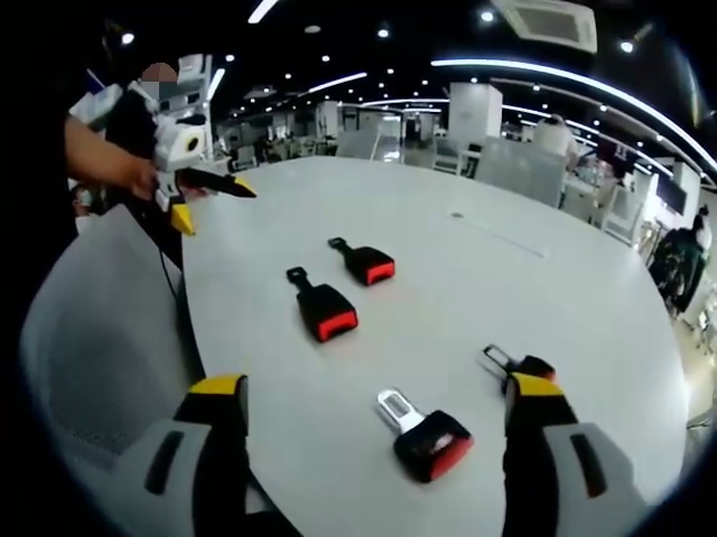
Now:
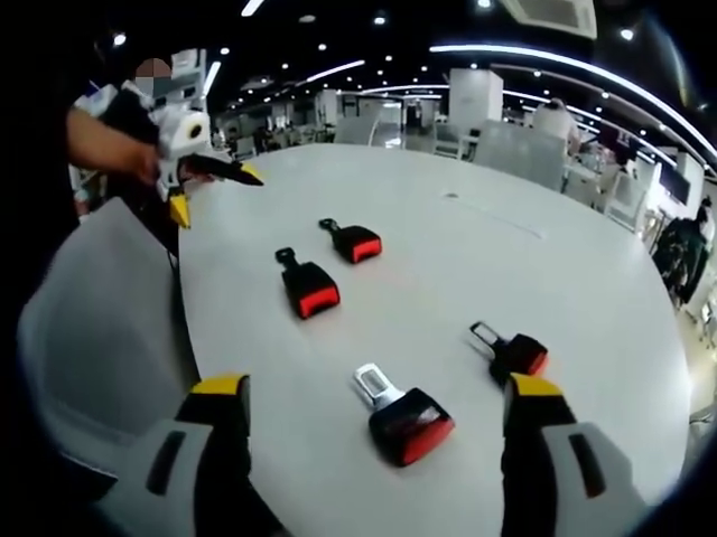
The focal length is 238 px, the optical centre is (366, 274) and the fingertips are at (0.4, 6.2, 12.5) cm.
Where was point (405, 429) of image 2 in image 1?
[431, 449]
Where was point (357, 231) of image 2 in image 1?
[370, 252]
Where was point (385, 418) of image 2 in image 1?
[411, 440]
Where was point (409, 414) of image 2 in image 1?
[434, 435]
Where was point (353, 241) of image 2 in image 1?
[367, 263]
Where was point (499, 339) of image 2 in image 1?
[510, 361]
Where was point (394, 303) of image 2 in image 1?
[410, 326]
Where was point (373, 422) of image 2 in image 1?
[399, 444]
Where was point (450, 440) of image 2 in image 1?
[471, 455]
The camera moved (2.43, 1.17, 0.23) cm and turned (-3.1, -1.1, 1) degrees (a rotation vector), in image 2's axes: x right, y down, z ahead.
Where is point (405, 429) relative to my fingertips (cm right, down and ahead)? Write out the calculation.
Match in image 1: (431, 449)
Lens distortion: too large to triangulate
Depth by eye ≈ 12.8 cm
Right of the camera ≈ 2.5 cm
Down from the camera ≈ 10.0 cm
Offset = (right, down, depth) − fingertips = (2.5, 10.0, 12.8) − (0.4, 6.2, 12.5) = (2.1, 3.8, 0.3) cm
Between the fingers? no
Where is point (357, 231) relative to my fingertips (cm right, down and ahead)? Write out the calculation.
Match in image 1: (370, 252)
Lens distortion: small
Corrected for the turn = (370, 252) rotated by (3.1, 1.1, -1) degrees = (374, 239)
Shift in x = 374 − 357 = 17 px
Pixels from centre = 374 − 366 = 8 px
Depth = (focal length × move right − pixels from centre × move ahead) ÷ shift = (238 × 2.43 − 8 × 0.23) ÷ 17 = (578.34 − 1.84) ÷ 17 = 576.5 ÷ 17 = 33.9 cm
Right of the camera ≈ -1.2 cm
Down from the camera ≈ -6.3 cm
Offset = (right, down, depth) − fingertips = (-1.2, -6.3, 33.9) − (0.4, 6.2, 12.5) = (-1.6, -12.5, 21.4) cm
Between the fingers? no
